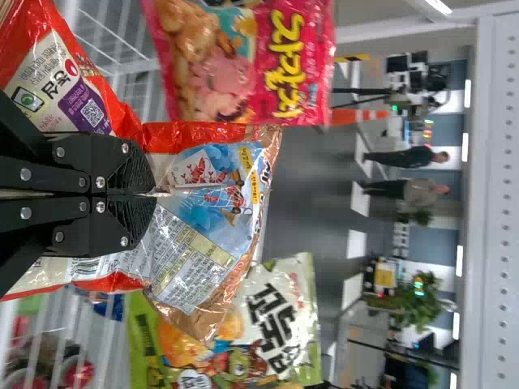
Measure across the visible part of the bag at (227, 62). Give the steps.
True size ≈ 22.2 cm
Opposite edges: (160, 62), (332, 62)
Apparent size = 332 − 160 = 172 px
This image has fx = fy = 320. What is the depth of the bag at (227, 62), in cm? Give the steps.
Distance from the camera = focal length × true size / apparent size = 320 × 22.2 / 172 = 41.3 cm
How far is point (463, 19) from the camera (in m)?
0.377
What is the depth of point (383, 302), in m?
6.289
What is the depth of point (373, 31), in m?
0.429
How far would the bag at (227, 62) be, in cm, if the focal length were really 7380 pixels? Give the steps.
Distance from the camera = focal length × true size / apparent size = 7380 × 22.2 / 172 = 952.5 cm
